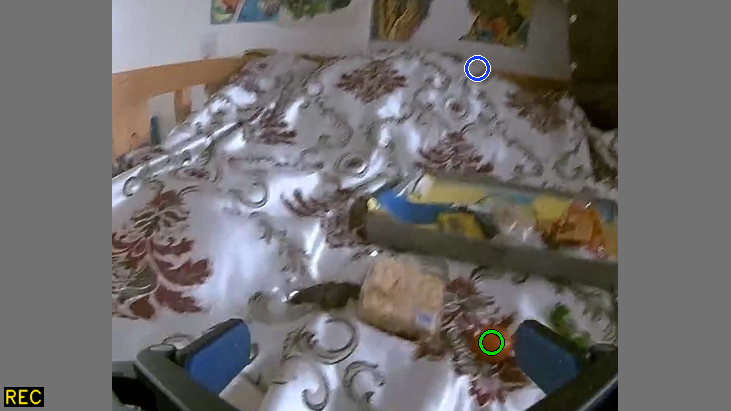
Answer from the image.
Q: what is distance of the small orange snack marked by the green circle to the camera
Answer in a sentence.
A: In camera coordinates, the small orange snack marked by the green circle has a depth of 33.8 cm.
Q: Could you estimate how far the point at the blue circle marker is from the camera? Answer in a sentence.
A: The point at the blue circle marker is at a depth of 100.6 cm.
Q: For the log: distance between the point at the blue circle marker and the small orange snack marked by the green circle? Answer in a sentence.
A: Measured in 3D, the distance from the point at the blue circle marker to the small orange snack marked by the green circle is 84.0 cm.
